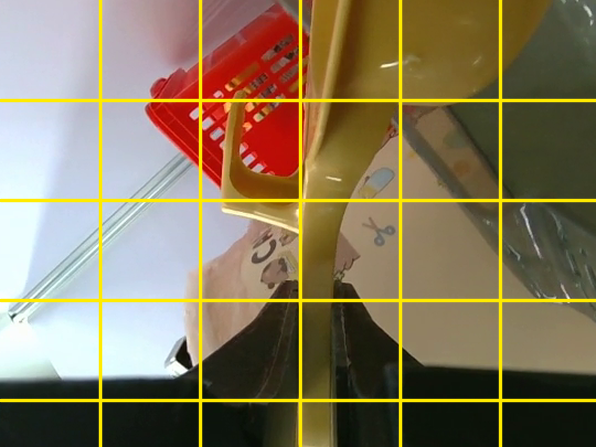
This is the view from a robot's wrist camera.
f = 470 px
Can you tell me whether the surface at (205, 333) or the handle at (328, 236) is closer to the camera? the handle at (328, 236)
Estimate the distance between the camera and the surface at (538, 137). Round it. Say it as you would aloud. twenty centimetres
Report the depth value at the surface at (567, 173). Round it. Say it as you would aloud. twenty centimetres
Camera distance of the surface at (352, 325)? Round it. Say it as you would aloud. ten centimetres
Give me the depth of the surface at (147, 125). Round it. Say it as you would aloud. eighty-six centimetres
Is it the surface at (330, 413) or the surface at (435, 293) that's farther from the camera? the surface at (435, 293)
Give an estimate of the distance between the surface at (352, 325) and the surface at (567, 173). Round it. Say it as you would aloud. fifteen centimetres
